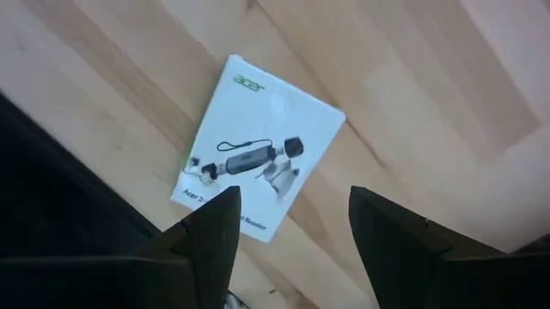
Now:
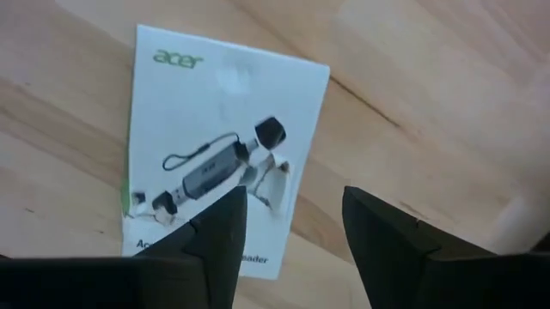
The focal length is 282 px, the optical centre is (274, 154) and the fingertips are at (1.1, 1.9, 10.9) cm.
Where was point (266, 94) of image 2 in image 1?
[298, 121]
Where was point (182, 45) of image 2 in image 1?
[254, 76]
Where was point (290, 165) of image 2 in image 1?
[300, 171]
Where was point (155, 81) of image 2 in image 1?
[230, 92]
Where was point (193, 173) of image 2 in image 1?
[235, 157]
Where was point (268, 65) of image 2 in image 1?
[306, 103]
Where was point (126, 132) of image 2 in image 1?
[200, 119]
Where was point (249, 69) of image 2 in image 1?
[292, 102]
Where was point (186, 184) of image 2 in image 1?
[228, 163]
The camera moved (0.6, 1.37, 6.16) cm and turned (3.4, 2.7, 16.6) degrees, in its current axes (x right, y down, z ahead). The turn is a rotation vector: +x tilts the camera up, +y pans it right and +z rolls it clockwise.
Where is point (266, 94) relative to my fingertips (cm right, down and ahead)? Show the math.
In image 1: (298, 121)
Lens distortion: small
Corrected for the turn = (298, 121) rotated by (-3.4, -2.7, -16.6) degrees = (277, 134)
Shift in y = 134 - 94 = 40 px
Pixels from centre = 134 - 154 = -20 px
Depth = (focal length * move down - pixels from centre * move ahead) / shift = (282 * 1.37 - (-20) * 6.16) / 40 = (386.34 - (-123.2)) / 40 = 509.54 / 40 = 12.7 cm
Right of the camera = (x - centre x) * depth / focal length = (266 - 274) * 12.7 / 282 = -0.4 cm
Down from the camera = (y - centre y) * depth / focal length = (94 - 154) * 12.7 / 282 = -2.7 cm
Offset = (right, down, depth) - fingertips = (-0.4, -2.7, 12.7) - (1.1, 1.9, 10.9) = (-1.5, -4.6, 1.8) cm
If I closed now, would that point be between the fingertips? no
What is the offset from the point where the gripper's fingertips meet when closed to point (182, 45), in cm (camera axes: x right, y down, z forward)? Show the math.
In image 1: (254, 76)
Lens distortion: small
Corrected for the turn = (254, 76) rotated by (-3.4, -2.7, -16.6) degrees = (222, 104)
Shift in y = 104 - 45 = 59 px
Pixels from centre = 104 - 154 = -50 px
Depth = (focal length * move down - pixels from centre * move ahead) / shift = (282 * 1.37 - (-50) * 6.16) / 59 = (386.34 - (-308)) / 59 = 694.34 / 59 = 11.8 cm
Right of the camera = (x - centre x) * depth / focal length = (182 - 274) * 11.8 / 282 = -3.8 cm
Down from the camera = (y - centre y) * depth / focal length = (45 - 154) * 11.8 / 282 = -4.6 cm
Offset = (right, down, depth) - fingertips = (-3.8, -4.6, 11.8) - (1.1, 1.9, 10.9) = (-4.9, -6.5, 0.9) cm
If I closed now, would that point be between the fingertips? no
